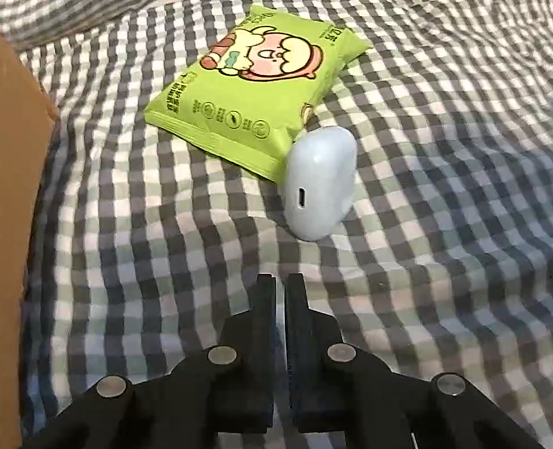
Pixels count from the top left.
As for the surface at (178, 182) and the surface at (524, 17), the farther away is the surface at (524, 17).
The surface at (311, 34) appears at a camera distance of 22 cm.
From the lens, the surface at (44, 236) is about 18 cm away.
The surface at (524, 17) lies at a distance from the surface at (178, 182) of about 41 cm.
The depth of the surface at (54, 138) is 23 cm.
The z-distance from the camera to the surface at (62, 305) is 16 cm.
